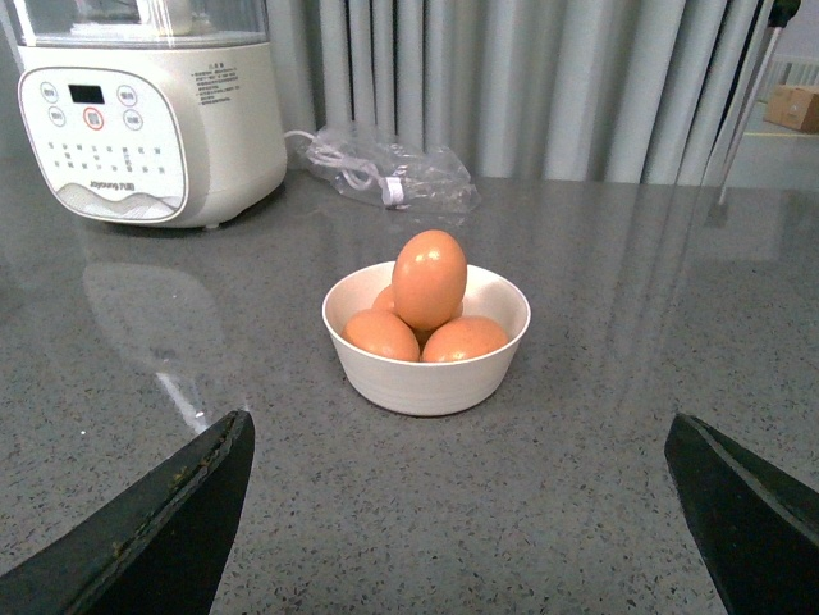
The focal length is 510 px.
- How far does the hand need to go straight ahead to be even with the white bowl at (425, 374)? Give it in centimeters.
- About 12.4 cm.
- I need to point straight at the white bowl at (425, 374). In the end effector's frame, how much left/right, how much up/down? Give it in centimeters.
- Left 0.1 cm and down 8.0 cm.
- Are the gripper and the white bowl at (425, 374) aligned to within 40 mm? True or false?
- False.
